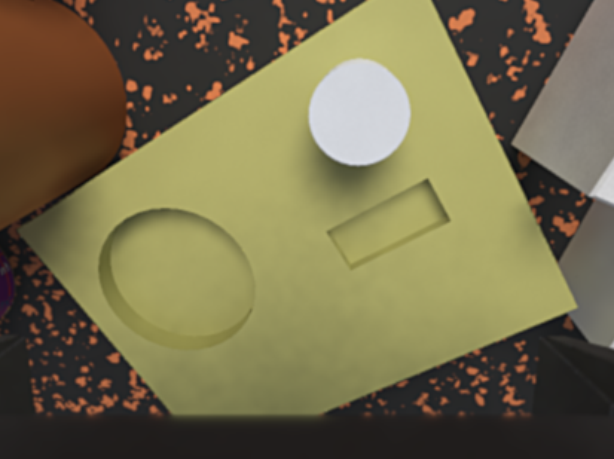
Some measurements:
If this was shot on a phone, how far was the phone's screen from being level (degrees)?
23°
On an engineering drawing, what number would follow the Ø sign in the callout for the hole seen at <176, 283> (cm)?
5.4 centimeters
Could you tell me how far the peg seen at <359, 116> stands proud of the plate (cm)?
2.5 centimeters
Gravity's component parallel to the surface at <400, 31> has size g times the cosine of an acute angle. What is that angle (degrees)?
90°
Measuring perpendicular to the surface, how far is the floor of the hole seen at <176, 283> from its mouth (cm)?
0.9 centimeters
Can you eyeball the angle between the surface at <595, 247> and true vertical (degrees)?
0°
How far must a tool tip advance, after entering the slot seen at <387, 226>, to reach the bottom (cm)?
0.5 centimeters
